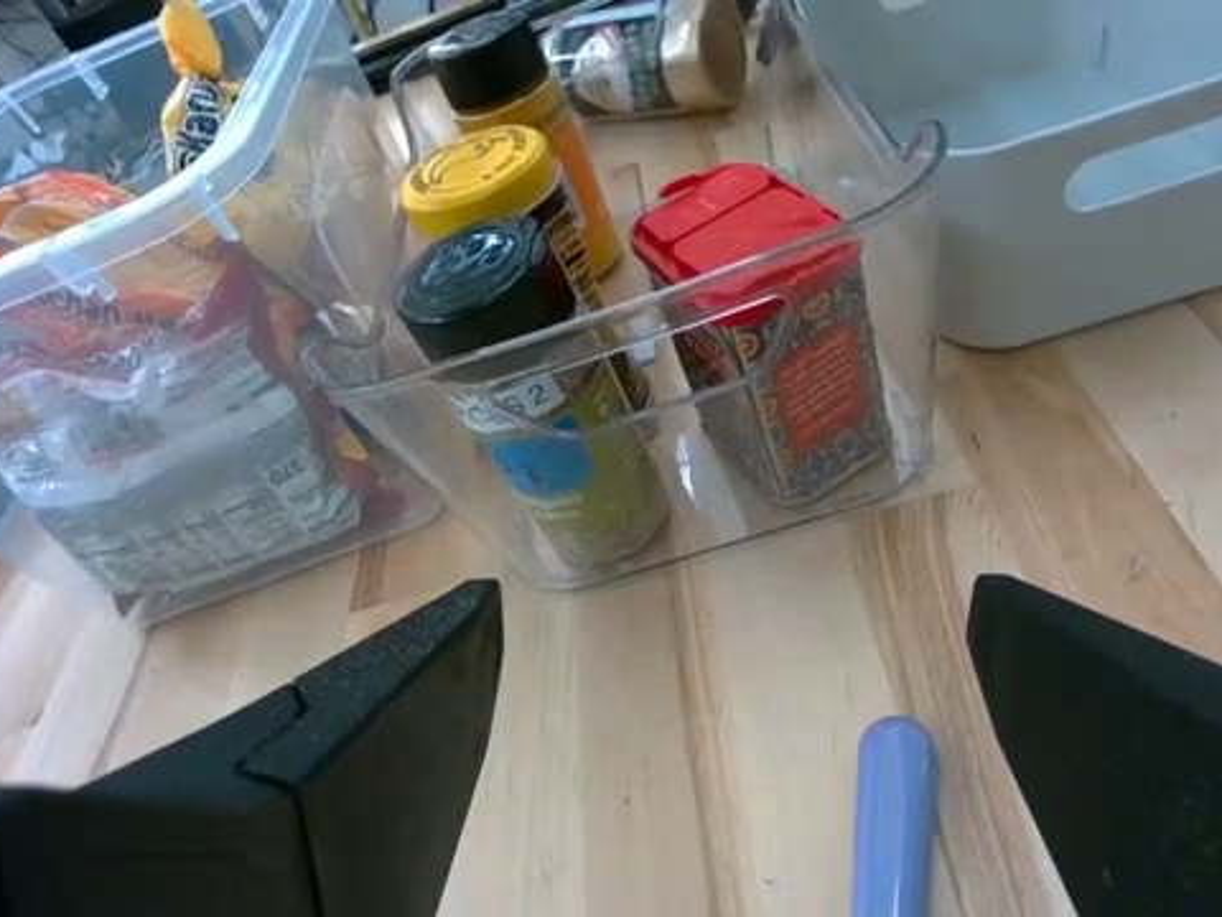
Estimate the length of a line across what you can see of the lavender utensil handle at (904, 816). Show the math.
Real span ≈ 1.8 cm
Opposite edges: (853, 815), (935, 818)
Span in pixels = sqrt((935 - 853)^2 + (818 - 815)^2) = 82 px
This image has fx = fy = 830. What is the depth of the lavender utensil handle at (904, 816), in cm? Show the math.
Distance = focal length * real span / span in pixels = 830 * 1.8 / 82 = 18.2 cm
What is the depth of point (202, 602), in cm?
31.4
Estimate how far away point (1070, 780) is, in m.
0.084
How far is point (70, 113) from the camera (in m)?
0.375
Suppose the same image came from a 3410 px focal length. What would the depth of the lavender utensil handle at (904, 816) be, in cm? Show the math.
Distance = focal length * real span / span in pixels = 3410 * 1.8 / 82 = 74.9 cm
